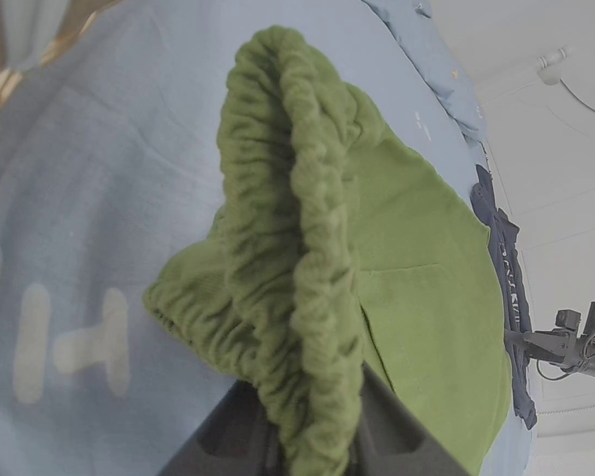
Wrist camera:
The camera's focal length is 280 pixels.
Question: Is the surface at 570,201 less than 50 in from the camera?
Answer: Yes.

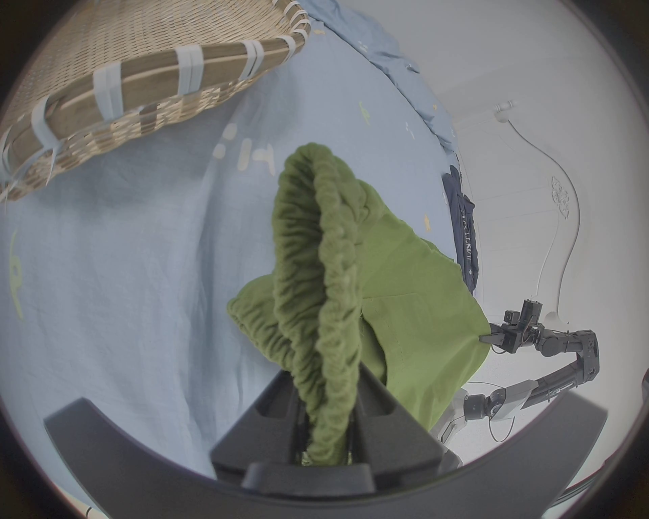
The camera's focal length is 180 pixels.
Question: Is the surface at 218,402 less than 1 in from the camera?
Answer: No.

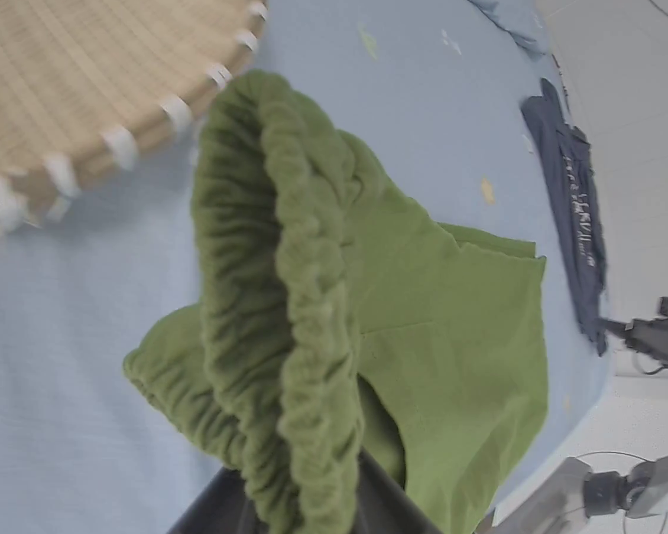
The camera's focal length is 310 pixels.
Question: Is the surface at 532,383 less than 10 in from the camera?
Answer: No.

